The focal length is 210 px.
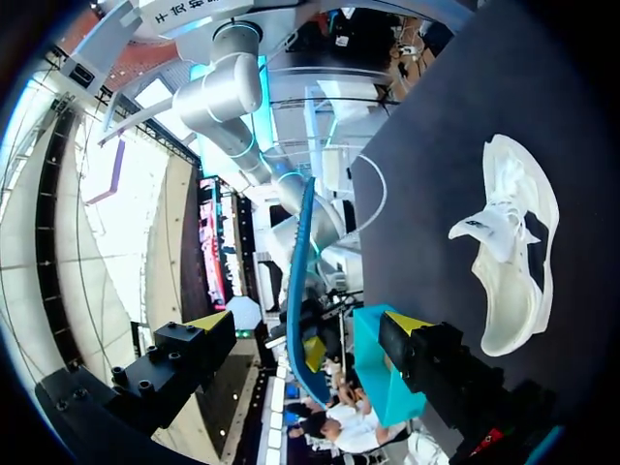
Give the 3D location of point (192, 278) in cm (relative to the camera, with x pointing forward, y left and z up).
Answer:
(551.0, 356.3, -126.9)

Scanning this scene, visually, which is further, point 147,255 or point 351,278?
point 147,255

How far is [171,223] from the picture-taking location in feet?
15.88

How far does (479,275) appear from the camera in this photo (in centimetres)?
18.4

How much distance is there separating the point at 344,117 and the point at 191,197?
5.59 meters

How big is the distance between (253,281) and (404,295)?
21.965 ft

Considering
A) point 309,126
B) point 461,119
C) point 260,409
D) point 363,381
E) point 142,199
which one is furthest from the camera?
point 260,409

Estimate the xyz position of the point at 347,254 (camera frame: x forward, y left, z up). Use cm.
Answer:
(300.4, -58.1, -25.3)

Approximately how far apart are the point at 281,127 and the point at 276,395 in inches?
305.91

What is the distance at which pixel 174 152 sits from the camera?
4.62 meters

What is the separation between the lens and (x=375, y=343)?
2.435ft

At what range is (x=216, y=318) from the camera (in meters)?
0.09

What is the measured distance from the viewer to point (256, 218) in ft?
23.93

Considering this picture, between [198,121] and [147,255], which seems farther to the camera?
[147,255]

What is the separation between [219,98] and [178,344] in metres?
0.39

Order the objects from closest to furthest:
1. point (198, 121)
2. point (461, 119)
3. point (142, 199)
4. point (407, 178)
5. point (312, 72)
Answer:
point (461, 119), point (198, 121), point (407, 178), point (312, 72), point (142, 199)

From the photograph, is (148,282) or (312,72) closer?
(312,72)

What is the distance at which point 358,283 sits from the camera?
2603 mm

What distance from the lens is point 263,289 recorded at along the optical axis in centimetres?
707.5

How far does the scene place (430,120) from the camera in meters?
0.35

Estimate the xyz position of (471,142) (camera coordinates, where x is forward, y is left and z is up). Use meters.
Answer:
(0.252, -0.294, 0.170)

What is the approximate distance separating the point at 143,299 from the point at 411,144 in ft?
19.49

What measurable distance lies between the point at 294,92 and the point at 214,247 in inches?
213.63
